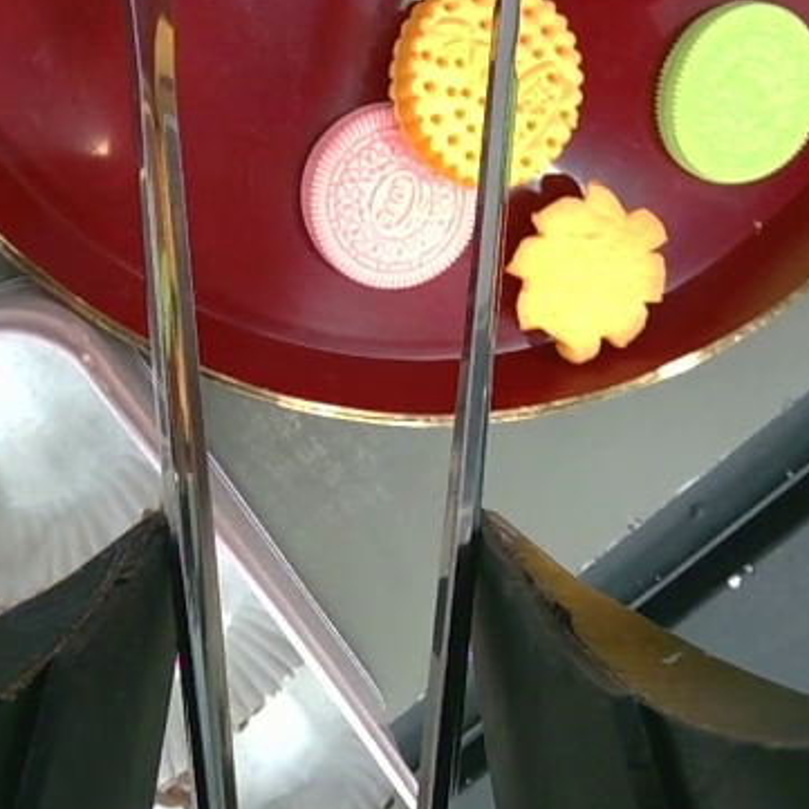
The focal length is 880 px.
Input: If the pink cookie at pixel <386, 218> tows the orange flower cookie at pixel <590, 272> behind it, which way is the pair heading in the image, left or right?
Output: left
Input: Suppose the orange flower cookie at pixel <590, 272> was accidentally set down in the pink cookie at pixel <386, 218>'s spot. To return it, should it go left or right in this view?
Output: right
